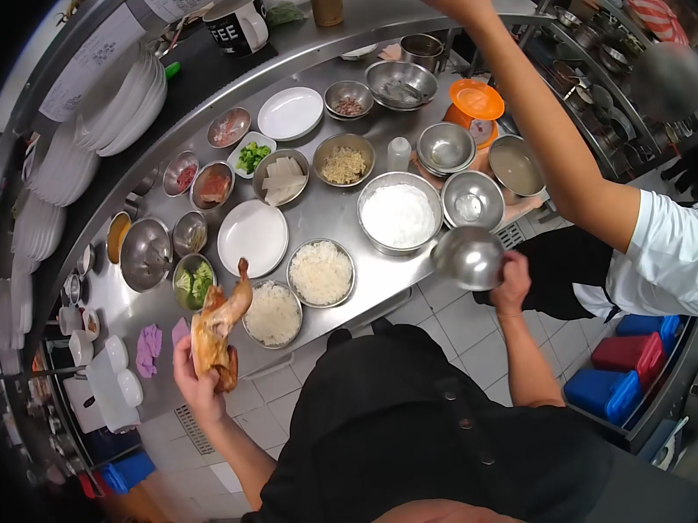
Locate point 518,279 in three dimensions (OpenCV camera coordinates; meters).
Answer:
(0.322, 0.034, 0.439)

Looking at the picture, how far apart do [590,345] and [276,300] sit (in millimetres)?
2234

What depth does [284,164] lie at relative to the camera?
74.3 centimetres

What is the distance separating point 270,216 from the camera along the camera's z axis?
729 millimetres

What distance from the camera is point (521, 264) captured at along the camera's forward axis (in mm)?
437

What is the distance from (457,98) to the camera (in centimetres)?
61.4

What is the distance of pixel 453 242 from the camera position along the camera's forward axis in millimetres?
503

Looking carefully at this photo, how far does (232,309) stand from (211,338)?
0.163 ft

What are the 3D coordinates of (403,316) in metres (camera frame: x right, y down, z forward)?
(0.327, 0.337, 1.581)

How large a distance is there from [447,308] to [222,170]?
4.466 ft

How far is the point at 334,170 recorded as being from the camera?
29.62 inches

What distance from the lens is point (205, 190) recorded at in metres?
0.746

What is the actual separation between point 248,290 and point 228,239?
45.0cm

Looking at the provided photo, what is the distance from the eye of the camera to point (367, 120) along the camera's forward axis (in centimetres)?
79.7

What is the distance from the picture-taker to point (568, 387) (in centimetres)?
131.8

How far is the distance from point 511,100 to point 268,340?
69.9 centimetres

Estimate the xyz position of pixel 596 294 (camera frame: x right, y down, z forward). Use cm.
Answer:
(59.9, 8.1, 44.1)

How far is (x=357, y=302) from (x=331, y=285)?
11.6 centimetres
